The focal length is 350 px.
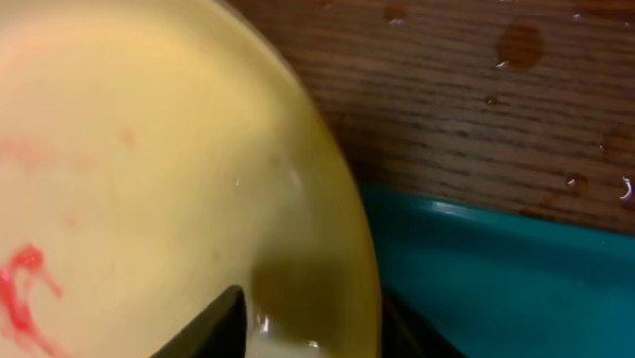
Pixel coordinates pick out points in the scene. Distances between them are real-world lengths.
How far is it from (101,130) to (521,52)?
0.429 feet

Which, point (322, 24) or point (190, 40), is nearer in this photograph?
point (190, 40)

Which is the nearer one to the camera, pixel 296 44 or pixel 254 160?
pixel 254 160

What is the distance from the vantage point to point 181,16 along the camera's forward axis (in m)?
0.094

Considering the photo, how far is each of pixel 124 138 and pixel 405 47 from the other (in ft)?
0.302

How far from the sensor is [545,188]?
0.354ft

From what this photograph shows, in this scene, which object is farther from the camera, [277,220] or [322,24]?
[322,24]

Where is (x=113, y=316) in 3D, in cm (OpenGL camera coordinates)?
(-6.5, -4.4, -11.0)

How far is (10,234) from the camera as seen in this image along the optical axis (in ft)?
0.373

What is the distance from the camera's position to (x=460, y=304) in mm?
107

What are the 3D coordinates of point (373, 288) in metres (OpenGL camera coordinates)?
(0.016, -0.031, -0.100)

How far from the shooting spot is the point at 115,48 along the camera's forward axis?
9.9cm

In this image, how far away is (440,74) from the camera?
113 mm

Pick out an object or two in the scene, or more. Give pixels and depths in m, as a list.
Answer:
- plate (127, 145): 0.104 m
- wooden table (453, 79): 0.112 m

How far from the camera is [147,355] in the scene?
4.36 inches

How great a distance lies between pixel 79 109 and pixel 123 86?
0.017m

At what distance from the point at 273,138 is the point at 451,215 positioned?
0.191 feet

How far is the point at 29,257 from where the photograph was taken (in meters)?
0.113
